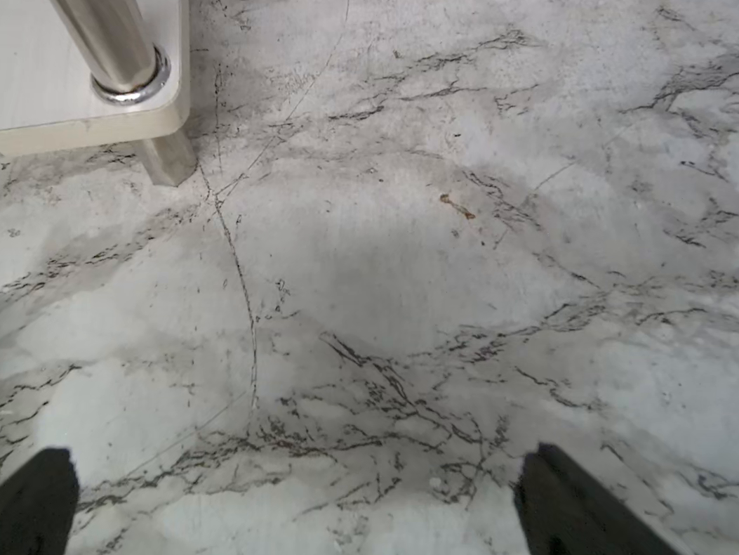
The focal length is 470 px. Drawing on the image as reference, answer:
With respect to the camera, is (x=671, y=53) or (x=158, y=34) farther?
(x=671, y=53)

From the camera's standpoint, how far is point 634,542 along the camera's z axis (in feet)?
0.273

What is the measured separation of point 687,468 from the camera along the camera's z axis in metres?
0.206

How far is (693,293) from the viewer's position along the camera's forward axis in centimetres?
23.1

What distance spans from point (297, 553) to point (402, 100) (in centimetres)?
20.0

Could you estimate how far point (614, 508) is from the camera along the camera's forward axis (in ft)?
0.293

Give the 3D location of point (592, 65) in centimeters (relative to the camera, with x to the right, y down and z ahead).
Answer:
(12.2, -11.1, 27.2)

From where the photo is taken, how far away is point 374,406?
0.660ft

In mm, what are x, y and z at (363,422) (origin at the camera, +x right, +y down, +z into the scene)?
(-4, 52, 198)

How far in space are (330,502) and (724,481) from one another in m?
0.145

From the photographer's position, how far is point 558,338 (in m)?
0.218

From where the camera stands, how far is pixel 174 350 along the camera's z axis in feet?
0.652

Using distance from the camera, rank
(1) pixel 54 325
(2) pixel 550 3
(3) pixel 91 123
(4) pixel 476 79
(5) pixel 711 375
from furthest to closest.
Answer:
1. (2) pixel 550 3
2. (4) pixel 476 79
3. (5) pixel 711 375
4. (1) pixel 54 325
5. (3) pixel 91 123

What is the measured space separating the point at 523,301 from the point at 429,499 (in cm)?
8.6

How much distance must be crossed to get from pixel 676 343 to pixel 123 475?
230mm

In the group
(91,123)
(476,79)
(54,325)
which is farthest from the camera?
(476,79)

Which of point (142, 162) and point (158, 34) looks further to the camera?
point (142, 162)

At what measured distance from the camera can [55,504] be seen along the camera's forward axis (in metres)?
0.088

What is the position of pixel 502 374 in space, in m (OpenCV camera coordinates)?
(0.052, 0.035, 0.211)

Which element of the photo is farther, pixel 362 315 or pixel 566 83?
pixel 566 83

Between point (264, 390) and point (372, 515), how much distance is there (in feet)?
0.191

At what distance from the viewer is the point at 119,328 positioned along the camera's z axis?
0.200 meters

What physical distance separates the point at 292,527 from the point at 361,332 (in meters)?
0.073
